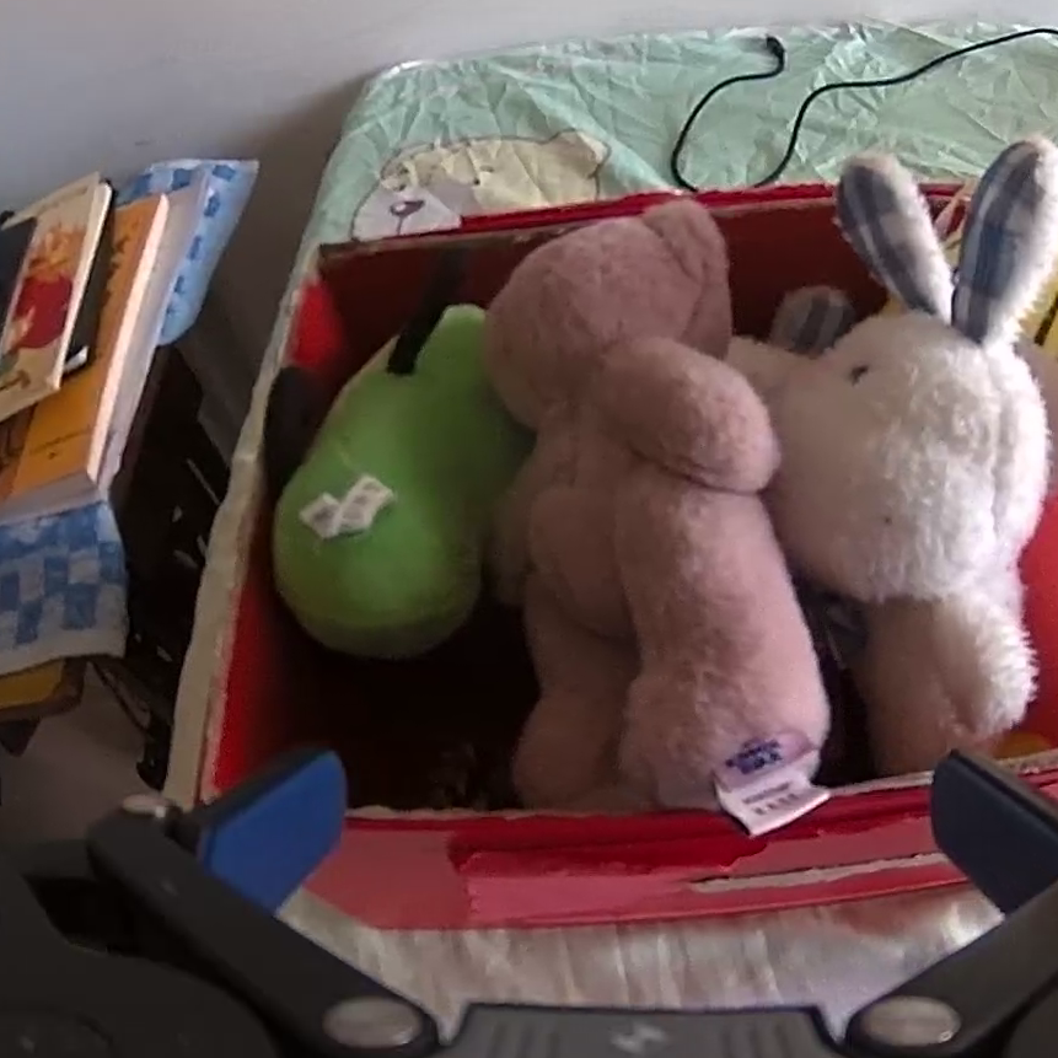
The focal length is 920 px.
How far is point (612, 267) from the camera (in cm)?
21.7
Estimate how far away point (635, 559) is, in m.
0.192
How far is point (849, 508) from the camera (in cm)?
19.6
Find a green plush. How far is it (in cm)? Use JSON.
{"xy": [384, 503], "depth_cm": 21.1}
